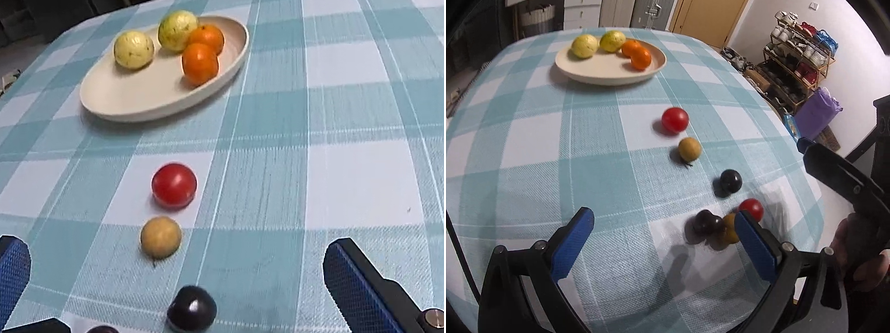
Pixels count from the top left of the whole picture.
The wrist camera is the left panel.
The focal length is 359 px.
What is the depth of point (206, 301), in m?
0.174
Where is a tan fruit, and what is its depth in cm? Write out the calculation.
Location: (161, 236)
Opposite edges: (141, 229), (179, 248)
Size in the image = √((179 - 141)² + (248 - 229)²) = 42 px
True size ≈ 2.6 cm
Depth = focal length · true size / size in the image = 359 · 2.6 / 42 = 22.2 cm
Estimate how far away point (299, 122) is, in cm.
27.6
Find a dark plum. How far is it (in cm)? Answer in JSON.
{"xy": [191, 310], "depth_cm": 17.2}
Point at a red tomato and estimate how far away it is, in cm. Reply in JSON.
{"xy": [173, 186], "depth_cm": 24.0}
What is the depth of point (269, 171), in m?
0.250
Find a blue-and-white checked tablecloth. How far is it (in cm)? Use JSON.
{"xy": [365, 149], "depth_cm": 23.1}
